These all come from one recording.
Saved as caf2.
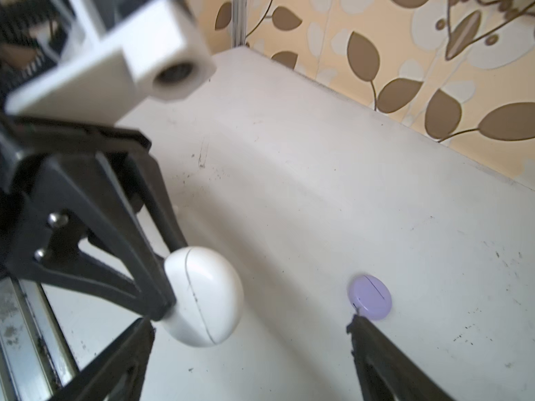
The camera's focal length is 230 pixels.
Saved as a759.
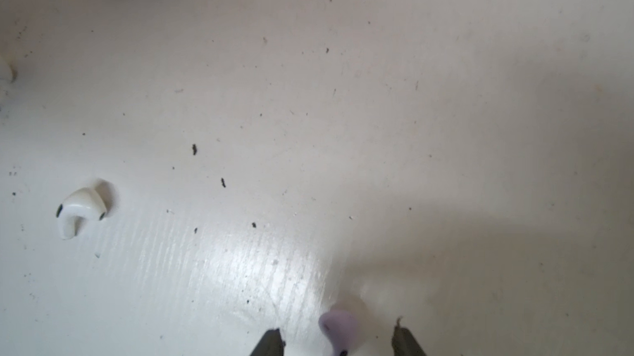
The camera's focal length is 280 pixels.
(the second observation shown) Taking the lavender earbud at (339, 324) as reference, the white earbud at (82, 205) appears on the left side in the photo.
